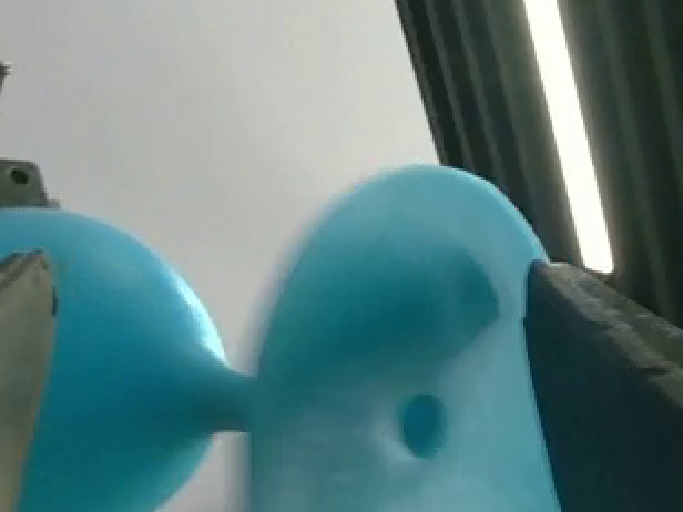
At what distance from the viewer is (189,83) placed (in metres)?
0.813

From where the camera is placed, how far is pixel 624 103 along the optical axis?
7.483ft

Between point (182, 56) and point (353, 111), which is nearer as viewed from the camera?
point (182, 56)

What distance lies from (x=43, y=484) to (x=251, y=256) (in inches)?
27.13

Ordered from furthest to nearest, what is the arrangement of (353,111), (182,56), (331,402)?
(353,111), (182,56), (331,402)

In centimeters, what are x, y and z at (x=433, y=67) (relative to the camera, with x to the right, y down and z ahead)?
(27.3, -56.6, 284.3)

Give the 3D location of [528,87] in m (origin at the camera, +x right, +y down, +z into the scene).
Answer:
(0.496, -0.451, 2.540)

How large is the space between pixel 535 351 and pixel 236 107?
718 mm

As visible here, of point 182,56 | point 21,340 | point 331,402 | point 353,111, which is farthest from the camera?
point 353,111

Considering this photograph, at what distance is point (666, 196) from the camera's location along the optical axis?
7.509ft

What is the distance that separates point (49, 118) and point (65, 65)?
0.149ft

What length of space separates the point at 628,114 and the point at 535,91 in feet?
1.012

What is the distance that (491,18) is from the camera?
2555 millimetres

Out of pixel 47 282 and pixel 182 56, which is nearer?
pixel 47 282

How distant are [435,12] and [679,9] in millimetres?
847

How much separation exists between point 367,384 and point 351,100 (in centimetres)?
75.0

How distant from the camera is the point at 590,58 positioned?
7.586 ft

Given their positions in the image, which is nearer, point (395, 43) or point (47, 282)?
point (47, 282)

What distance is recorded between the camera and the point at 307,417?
0.155 meters

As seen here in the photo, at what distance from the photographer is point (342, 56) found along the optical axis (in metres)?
0.876

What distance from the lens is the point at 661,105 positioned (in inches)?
86.09

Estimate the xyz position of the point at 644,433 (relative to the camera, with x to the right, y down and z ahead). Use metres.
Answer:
(0.030, 0.018, 0.100)

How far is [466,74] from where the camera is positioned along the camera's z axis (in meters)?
2.730
